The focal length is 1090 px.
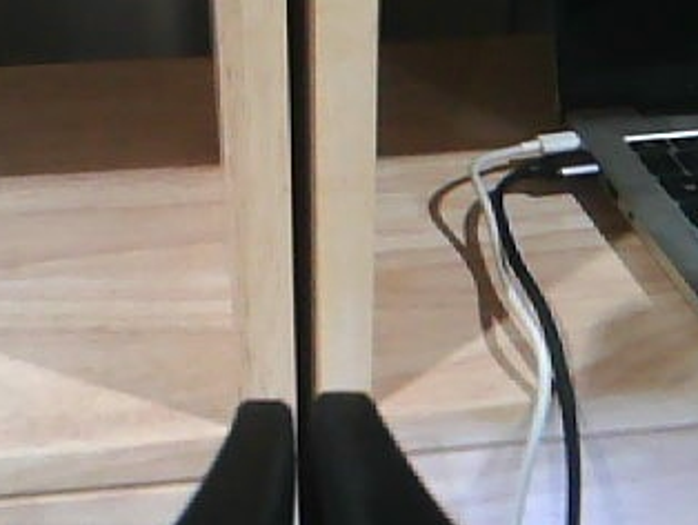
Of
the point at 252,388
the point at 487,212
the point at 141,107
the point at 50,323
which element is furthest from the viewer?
the point at 141,107

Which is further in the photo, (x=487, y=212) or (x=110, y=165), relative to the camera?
(x=110, y=165)

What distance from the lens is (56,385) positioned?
0.357 meters

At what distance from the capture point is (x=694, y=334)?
0.388 m

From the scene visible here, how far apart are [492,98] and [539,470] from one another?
23.6cm

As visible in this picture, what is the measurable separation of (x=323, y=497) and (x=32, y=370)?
286mm

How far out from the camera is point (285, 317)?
0.321 m

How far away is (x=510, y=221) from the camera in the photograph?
17.79 inches

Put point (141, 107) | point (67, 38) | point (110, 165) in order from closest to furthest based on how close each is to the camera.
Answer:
point (110, 165)
point (141, 107)
point (67, 38)

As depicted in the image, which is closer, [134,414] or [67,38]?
[134,414]

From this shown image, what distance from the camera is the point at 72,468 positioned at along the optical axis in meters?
0.338

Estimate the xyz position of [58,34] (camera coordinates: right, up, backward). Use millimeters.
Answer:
(-180, 141, -667)

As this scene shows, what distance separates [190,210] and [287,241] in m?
0.150

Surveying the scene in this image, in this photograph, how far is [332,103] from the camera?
29.1 centimetres

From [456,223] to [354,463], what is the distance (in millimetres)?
355

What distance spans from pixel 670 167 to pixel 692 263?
0.234ft

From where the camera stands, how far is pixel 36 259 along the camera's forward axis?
1.374 feet

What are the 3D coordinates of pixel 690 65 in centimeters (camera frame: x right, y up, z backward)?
(15.6, 9.1, -50.7)

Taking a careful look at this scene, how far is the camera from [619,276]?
418mm

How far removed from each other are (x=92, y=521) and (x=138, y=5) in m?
0.396

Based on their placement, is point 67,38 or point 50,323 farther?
point 67,38

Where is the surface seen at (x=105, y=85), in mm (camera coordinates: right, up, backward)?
(-124, 90, -551)

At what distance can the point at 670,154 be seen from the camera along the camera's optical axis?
0.471m
